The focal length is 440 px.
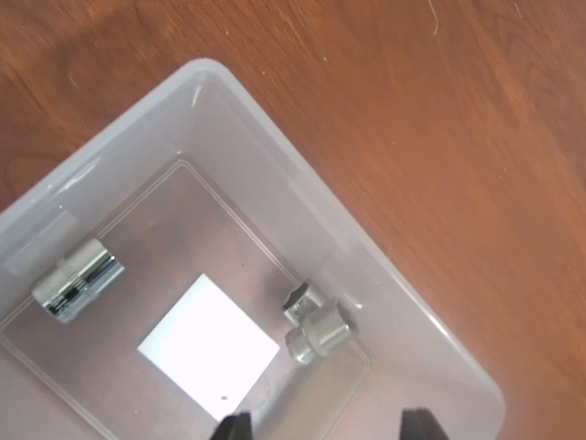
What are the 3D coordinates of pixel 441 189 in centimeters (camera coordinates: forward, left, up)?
(23.3, -8.2, 1.6)

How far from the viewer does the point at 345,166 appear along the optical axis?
8.46 inches

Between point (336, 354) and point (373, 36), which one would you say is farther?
point (373, 36)

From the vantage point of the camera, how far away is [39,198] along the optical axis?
0.11 metres

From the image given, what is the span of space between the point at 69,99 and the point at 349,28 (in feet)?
0.44

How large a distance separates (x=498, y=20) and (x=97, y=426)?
11.38 inches

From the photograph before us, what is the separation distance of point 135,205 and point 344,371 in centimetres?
11.5

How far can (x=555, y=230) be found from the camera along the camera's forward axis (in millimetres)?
259

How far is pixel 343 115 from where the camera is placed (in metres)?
0.22

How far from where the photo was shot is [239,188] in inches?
7.15

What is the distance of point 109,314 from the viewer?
0.18 metres

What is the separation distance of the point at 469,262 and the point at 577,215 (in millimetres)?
95

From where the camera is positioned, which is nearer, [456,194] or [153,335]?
[153,335]

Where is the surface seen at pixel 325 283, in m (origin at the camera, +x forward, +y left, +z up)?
(0.190, -0.015, -0.025)

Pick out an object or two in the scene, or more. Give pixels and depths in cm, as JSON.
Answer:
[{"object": "smaller socket", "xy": [319, 325], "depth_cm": 18.9}, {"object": "storage box", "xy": [188, 80], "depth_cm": 12.3}, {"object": "larger socket", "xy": [78, 280], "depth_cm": 16.1}]

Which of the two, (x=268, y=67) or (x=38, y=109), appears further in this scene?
(x=268, y=67)

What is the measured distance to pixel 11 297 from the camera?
0.530 ft

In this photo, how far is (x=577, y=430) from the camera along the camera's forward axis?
9.98 inches
